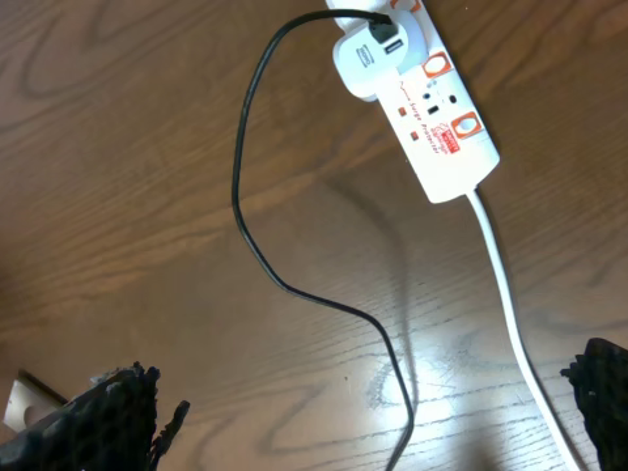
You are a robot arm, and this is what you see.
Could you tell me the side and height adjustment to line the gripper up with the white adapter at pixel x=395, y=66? right by 3.3 centimeters and up by 5.4 centimeters
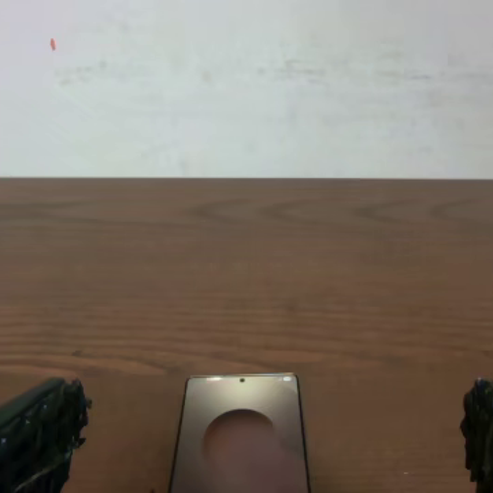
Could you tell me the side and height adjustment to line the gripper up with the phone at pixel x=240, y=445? left by 2.1 centimeters and down by 15.4 centimeters
